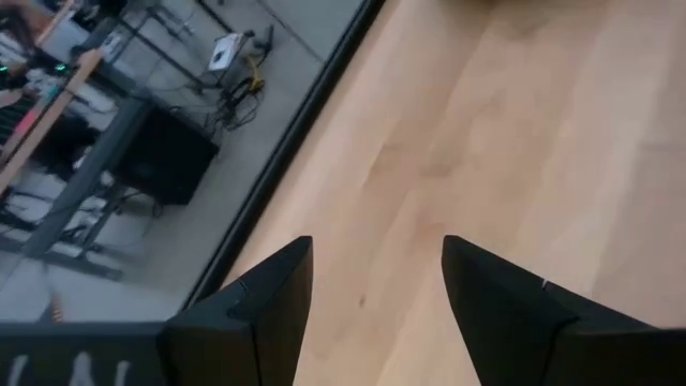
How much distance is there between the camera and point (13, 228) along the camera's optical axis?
2391 millimetres

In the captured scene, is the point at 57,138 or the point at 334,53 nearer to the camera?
the point at 334,53

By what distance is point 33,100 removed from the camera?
2.30 metres

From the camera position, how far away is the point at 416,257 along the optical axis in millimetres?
262

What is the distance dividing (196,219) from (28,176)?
1.35 meters

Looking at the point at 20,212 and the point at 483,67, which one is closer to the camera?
the point at 483,67

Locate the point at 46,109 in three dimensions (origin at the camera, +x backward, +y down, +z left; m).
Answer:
(-2.124, -0.538, 1.852)

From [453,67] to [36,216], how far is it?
10.768 ft

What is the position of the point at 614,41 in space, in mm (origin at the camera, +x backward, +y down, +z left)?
(-249, -113, -195)

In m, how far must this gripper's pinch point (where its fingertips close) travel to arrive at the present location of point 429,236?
0.16

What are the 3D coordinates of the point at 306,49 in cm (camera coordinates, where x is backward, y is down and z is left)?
(-267.6, -113.6, 30.9)

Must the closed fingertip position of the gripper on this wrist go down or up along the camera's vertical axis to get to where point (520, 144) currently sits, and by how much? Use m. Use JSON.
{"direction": "up", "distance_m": 0.058}

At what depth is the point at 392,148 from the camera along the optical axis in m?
0.33

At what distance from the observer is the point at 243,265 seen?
373 millimetres

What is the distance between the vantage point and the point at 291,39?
2898 mm

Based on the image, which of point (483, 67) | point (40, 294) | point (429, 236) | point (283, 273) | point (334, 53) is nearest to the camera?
point (283, 273)

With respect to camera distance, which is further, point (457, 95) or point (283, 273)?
point (457, 95)

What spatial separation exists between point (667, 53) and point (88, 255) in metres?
3.36

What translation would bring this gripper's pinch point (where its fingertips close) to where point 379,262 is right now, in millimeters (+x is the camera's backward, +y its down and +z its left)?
(-168, 33, -17)

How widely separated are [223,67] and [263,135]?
0.95 m

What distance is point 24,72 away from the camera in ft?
7.47

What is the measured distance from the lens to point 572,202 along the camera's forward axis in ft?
0.71

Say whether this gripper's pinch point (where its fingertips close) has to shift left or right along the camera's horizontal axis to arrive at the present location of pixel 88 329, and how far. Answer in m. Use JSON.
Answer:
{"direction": "left", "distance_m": 0.037}

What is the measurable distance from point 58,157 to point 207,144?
1.06 m

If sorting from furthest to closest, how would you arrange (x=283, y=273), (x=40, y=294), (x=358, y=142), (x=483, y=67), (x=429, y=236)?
1. (x=40, y=294)
2. (x=358, y=142)
3. (x=483, y=67)
4. (x=429, y=236)
5. (x=283, y=273)

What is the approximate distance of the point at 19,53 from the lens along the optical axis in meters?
2.27

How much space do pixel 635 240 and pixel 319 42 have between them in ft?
8.91
